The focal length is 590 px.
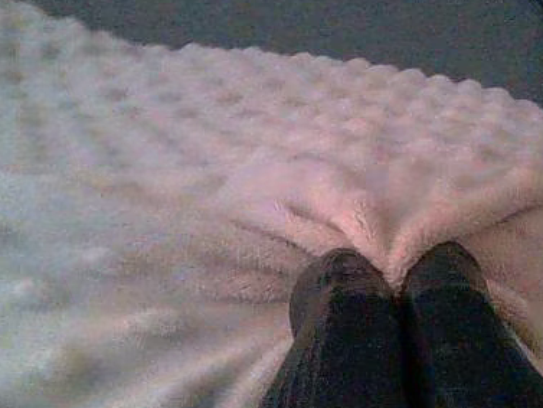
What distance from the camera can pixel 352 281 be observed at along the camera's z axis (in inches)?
3.14

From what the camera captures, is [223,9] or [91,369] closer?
[91,369]

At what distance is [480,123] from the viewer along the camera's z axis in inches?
6.51

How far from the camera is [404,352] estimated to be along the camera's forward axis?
0.231 ft

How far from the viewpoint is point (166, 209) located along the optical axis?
0.124 metres

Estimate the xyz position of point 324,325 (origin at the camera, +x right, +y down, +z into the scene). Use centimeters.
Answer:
(0.7, 1.5, 7.0)

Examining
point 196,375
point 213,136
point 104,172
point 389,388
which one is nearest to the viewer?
point 389,388

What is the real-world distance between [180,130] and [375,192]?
8.1 centimetres

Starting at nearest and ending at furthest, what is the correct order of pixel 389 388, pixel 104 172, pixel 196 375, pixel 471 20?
pixel 389 388 < pixel 196 375 < pixel 104 172 < pixel 471 20

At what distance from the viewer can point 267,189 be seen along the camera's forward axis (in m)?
0.125

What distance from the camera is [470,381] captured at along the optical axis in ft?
0.195

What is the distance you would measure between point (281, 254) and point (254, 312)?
1.2 cm

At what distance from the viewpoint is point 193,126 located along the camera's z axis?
0.178 meters

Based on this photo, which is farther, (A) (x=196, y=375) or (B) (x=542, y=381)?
(A) (x=196, y=375)

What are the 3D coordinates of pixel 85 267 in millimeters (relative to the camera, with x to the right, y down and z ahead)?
(-35, 12, 116)

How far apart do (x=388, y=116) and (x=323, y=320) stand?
0.114 metres

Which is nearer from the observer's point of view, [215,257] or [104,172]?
[215,257]

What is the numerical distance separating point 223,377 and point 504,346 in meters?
0.054

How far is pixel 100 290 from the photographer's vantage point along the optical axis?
0.373 ft

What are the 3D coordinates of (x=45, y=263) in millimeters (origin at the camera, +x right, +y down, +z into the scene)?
(-43, 12, 117)

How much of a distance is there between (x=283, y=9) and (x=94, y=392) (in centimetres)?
37.3

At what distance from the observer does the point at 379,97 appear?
0.187 metres

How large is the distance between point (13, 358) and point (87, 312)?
0.045 ft
